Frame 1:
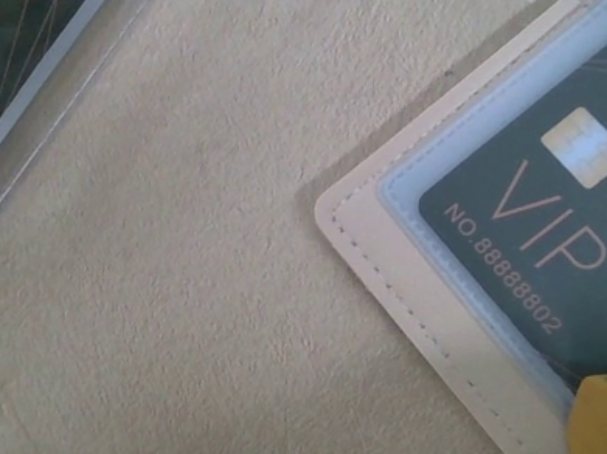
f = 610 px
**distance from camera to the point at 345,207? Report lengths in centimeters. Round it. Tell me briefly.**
Around 11 cm.

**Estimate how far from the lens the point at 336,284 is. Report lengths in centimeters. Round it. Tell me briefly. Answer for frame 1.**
The camera is 11 cm from the point at 336,284.

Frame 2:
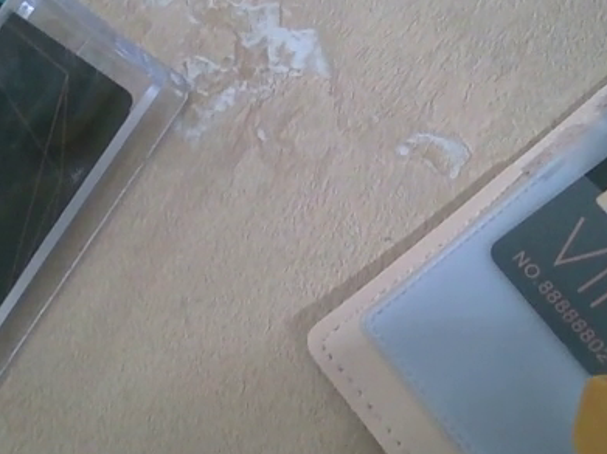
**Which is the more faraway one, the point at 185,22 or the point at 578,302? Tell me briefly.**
That's the point at 185,22.

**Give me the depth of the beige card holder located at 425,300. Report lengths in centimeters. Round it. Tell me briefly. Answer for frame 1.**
That's 11 cm.

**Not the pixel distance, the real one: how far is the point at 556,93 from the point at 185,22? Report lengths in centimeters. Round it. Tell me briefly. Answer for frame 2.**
About 9 cm apart.

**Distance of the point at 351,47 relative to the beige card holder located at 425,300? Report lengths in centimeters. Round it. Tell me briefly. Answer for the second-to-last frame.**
My estimate is 5 cm.

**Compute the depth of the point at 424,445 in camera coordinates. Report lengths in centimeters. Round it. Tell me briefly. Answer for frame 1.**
The camera is 11 cm from the point at 424,445.

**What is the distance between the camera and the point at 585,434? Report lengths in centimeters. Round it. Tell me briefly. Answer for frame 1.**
Close to 10 cm.

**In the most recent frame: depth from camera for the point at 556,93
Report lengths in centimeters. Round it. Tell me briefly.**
13 cm or so.

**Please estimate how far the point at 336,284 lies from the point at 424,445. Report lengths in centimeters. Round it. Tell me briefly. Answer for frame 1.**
About 3 cm.

